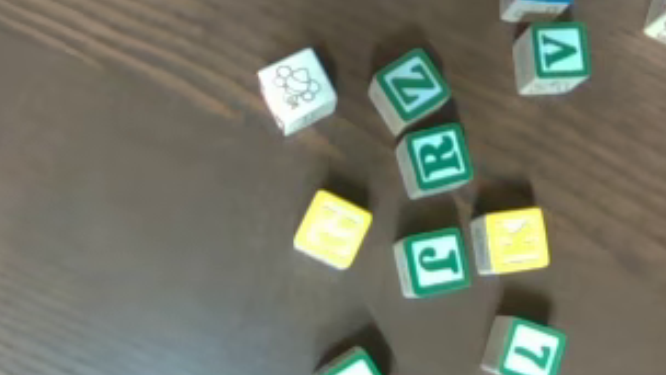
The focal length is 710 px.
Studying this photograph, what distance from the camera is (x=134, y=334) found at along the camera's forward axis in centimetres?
36.5

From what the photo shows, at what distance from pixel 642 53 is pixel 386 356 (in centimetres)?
22.7

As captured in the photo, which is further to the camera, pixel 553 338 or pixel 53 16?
pixel 53 16

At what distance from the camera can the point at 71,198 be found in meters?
0.374

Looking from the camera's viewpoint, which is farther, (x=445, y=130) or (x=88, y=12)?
(x=88, y=12)

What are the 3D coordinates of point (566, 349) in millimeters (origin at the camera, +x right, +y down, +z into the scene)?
(127, 88, 378)

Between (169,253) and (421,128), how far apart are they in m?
0.150

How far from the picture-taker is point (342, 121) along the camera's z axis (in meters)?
0.389

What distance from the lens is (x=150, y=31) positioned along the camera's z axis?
38.9cm

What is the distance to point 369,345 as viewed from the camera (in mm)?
372

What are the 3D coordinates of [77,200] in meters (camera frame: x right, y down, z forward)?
(-0.131, 0.007, 0.374)

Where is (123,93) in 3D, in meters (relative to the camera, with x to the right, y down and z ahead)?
(-0.110, -0.049, 0.383)

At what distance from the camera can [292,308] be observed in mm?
372

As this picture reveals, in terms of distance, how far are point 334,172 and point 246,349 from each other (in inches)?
4.09

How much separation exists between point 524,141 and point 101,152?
8.96 inches

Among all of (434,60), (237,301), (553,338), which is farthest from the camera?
(434,60)

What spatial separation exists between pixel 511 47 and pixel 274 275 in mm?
183

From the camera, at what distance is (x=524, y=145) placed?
15.50 inches

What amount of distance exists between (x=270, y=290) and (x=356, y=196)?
0.221ft

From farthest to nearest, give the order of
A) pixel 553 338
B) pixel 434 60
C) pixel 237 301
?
pixel 434 60, pixel 237 301, pixel 553 338

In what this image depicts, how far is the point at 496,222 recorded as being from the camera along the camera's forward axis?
356 millimetres

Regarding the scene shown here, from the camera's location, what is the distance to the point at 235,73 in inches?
15.30
